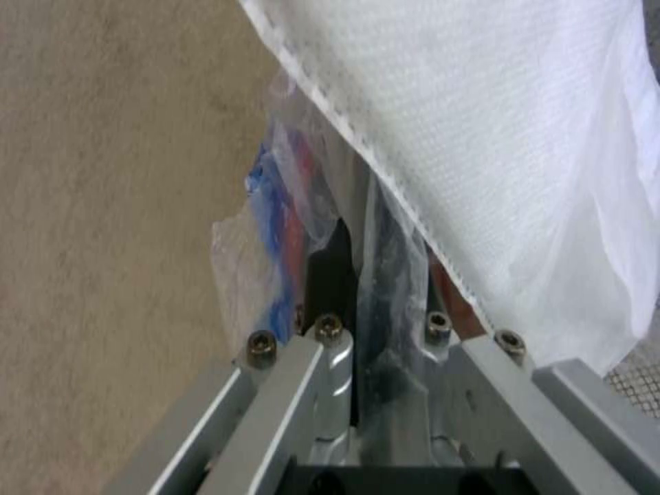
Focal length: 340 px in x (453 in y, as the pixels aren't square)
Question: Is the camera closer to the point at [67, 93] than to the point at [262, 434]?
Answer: No.

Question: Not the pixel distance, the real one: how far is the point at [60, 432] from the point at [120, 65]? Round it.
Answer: About 0.34 m.

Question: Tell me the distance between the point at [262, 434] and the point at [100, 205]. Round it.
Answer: About 0.44 m.

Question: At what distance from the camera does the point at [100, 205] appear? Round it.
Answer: About 0.41 m.

